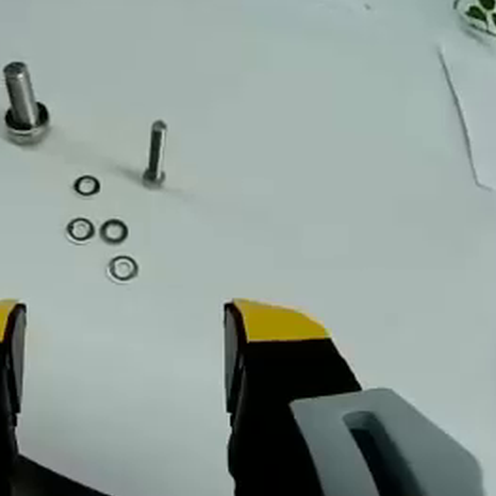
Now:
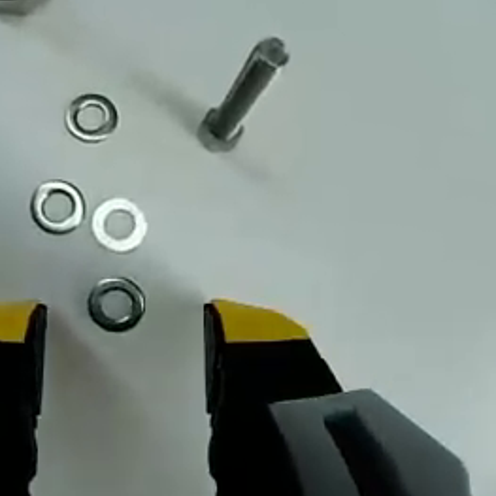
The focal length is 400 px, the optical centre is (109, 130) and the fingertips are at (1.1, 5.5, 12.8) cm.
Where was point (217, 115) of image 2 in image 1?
[149, 168]
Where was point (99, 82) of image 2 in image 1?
[86, 168]
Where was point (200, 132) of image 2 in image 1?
[143, 181]
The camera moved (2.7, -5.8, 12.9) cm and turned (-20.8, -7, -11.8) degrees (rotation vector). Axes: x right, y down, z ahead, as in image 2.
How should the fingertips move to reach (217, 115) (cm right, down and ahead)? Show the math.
In image 1: (149, 168)
Lens distortion: small
Without the rotation = (149, 168) rotated by (20.8, 7, 11.8) degrees = (208, 33)
Shift in y = 33 - 115 = -82 px
Pixels from centre = 33 - 130 = -97 px
Depth = (focal length * move down - pixels from centre * move ahead) / shift = (400 * (-5.8) - (-97) * 12.9) / (-82) = (-2320 - (-1251.3)) / (-82) = -1068.7 / (-82) = 13.0 cm
Right of the camera = (x - centre x) * depth / focal length = (217 - 109) * 13.0 / 400 = 3.5 cm
Down from the camera = (y - centre y) * depth / focal length = (115 - 130) * 13.0 / 400 = -0.5 cm
Offset = (right, down, depth) - fingertips = (3.5, -0.5, 13.0) - (1.1, 5.5, 12.8) = (2.4, -6.0, 0.2) cm
Between the fingers? no
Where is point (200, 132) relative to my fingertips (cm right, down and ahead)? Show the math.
In image 1: (143, 181)
Lens distortion: small
Without the rotation = (143, 181) rotated by (20.8, 7, 11.8) degrees = (198, 46)
Shift in y = 46 - 132 = -86 px
Pixels from centre = 46 - 130 = -84 px
Depth = (focal length * move down - pixels from centre * move ahead) / shift = (400 * (-5.8) - (-84) * 12.9) / (-86) = (-2320 - (-1083.6)) / (-86) = -1236.4 / (-86) = 14.4 cm
Right of the camera = (x - centre x) * depth / focal length = (200 - 109) * 14.4 / 400 = 3.3 cm
Down from the camera = (y - centre y) * depth / focal length = (132 - 130) * 14.4 / 400 = 0.1 cm
Offset = (right, down, depth) - fingertips = (3.3, 0.1, 14.4) - (1.1, 5.5, 12.8) = (2.2, -5.4, 1.6) cm
Between the fingers? no
